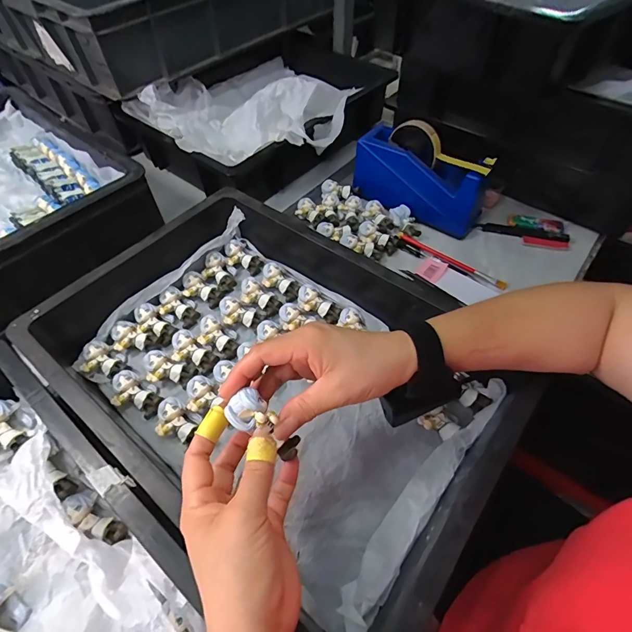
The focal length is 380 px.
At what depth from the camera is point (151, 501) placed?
0.278 meters

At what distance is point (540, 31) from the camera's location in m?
0.353

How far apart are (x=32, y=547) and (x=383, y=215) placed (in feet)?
1.749

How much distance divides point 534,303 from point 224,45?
667mm

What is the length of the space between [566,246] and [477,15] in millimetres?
293

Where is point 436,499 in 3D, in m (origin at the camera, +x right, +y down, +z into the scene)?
(0.104, 0.159, 0.325)

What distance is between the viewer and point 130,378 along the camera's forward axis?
1.342ft

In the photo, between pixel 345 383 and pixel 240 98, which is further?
pixel 240 98

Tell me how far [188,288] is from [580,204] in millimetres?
543

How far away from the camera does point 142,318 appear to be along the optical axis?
464 millimetres

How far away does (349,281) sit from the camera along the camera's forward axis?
47.5 cm

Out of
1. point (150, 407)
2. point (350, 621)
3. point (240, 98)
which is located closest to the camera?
point (350, 621)

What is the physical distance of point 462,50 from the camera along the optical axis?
0.450 metres

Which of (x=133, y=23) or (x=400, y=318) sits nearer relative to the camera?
(x=400, y=318)

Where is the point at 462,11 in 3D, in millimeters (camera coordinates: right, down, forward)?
(156, -326, 403)

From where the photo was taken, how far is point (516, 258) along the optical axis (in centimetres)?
50.9

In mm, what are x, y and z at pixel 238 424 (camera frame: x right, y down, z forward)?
(-54, 76, 264)

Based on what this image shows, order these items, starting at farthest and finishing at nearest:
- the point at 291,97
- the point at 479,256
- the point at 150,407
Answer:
1. the point at 291,97
2. the point at 479,256
3. the point at 150,407

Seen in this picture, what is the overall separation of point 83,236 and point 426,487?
1.608 ft

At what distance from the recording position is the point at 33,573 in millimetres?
299

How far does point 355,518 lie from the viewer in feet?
1.127

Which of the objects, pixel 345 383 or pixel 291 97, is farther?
pixel 291 97

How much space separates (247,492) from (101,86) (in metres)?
0.677
